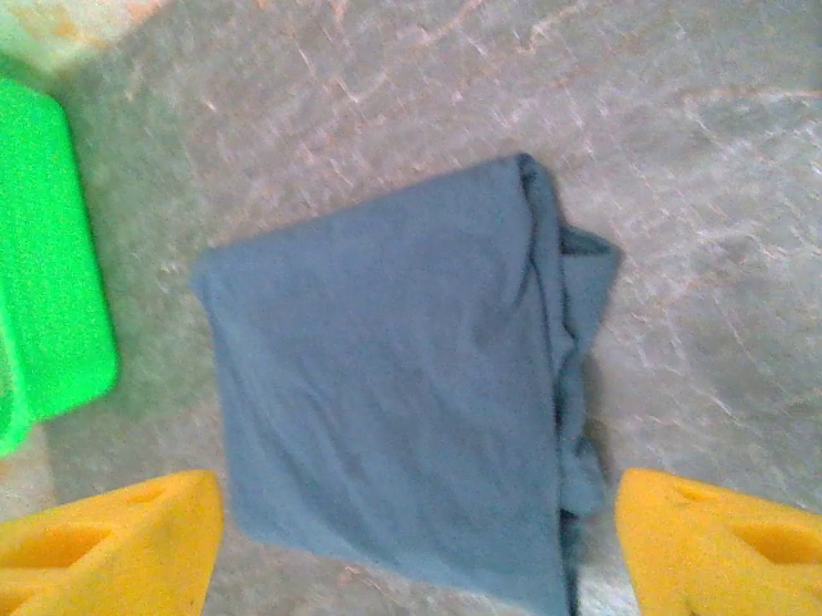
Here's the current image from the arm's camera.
Q1. how far forward along the gripper's axis is the fabric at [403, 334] relative to the finger tips
Round it.
A1. 0.19 metres

Q2. Is the gripper's aim off the fabric by no more than 0.032 metres?
A2. No

